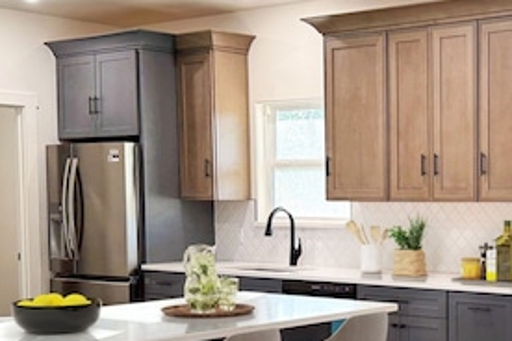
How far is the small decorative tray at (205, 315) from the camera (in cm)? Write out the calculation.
Opposite edges: (161, 311), (253, 311)
Actual size ≈ 37.3 cm
Size in the image = 253 - 161 = 92 px
Focal length ≈ 1040 px
Distance from the camera = focal length · actual size / size in the image = 1040 · 37.3 / 92 = 421.7 cm
